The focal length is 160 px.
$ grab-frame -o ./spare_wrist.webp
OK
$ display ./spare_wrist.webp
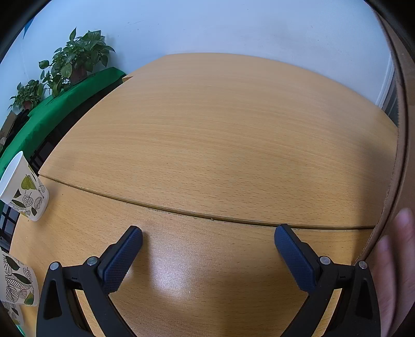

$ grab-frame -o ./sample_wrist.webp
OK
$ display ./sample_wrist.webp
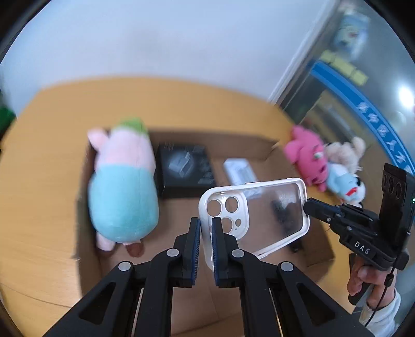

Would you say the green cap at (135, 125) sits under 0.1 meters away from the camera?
no
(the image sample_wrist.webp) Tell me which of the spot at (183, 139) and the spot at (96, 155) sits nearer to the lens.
spot at (96, 155)
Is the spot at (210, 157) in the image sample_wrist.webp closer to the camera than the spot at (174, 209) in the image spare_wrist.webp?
no
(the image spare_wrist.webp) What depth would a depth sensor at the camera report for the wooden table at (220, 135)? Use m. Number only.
0.174
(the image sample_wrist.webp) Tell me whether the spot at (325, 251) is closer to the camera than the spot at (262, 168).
yes
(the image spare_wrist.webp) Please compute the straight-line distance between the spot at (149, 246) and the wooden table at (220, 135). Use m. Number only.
0.134
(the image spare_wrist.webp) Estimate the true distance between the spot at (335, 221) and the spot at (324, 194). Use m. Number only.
0.030
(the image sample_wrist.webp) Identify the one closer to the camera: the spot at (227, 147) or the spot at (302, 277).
spot at (302, 277)
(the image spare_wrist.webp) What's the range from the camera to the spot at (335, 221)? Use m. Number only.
0.108
